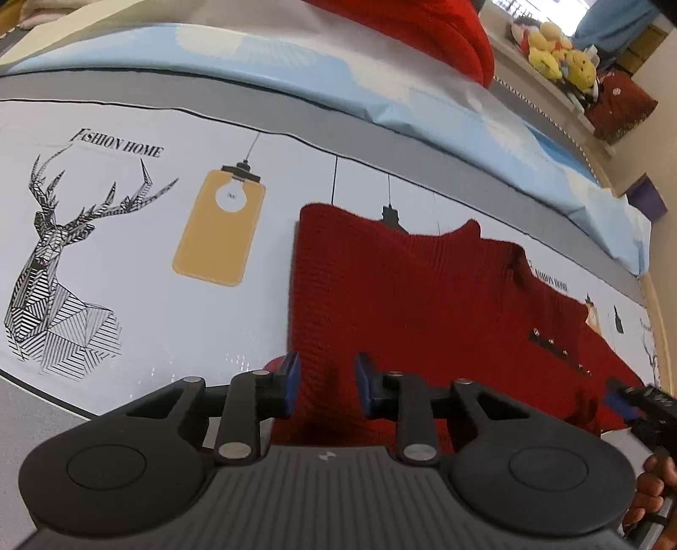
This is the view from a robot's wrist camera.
**Question:** How much distance separates the camera from the spot at pixel (382,173)?
**Answer:** 36.8 cm

**Question:** Is the spot at pixel (487,491) at less than 9 cm from the camera? Return a boolean.
**Answer:** true

**Question:** I want to know how far the spot at pixel (178,437) is from the camera.
**Answer:** 6.1 cm

**Question:** Please tell me the depth of the spot at pixel (452,151) as seen from the camera.
**Answer:** 44.8 cm

**Question:** farther from camera: the spot at pixel (116,76) or the spot at pixel (348,73)?
**Answer:** the spot at pixel (348,73)

**Question:** The spot at pixel (493,48) is how far from the camera?
**Answer:** 75.0 cm

